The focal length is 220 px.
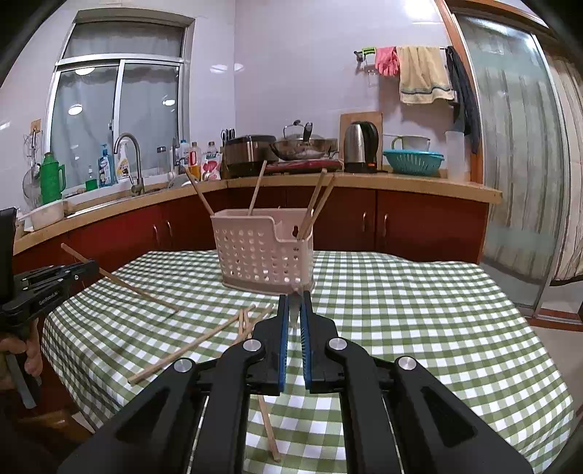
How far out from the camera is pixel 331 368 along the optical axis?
2.69 inches

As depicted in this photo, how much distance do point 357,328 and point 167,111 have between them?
74.57 inches

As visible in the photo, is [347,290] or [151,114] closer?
[347,290]

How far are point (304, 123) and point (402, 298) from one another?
4.315 feet

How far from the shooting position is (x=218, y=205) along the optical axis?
1.046 metres

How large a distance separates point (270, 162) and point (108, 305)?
109.1 cm

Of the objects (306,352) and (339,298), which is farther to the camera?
(339,298)

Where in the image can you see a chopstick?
[294,292]

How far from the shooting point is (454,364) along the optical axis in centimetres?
19.9

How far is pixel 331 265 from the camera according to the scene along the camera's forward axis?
0.508 meters

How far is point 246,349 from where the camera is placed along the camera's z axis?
0.073m

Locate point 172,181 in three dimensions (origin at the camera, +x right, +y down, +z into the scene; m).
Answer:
(-0.636, -0.343, 1.026)

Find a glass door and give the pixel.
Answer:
[510,146]

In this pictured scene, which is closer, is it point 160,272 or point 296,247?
point 296,247

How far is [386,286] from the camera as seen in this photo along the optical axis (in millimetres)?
402

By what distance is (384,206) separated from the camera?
66.2 centimetres

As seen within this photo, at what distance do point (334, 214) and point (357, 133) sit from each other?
38.3cm

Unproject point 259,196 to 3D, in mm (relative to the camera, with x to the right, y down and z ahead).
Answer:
(-147, -218, 963)

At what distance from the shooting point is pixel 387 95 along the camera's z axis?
3.126 ft
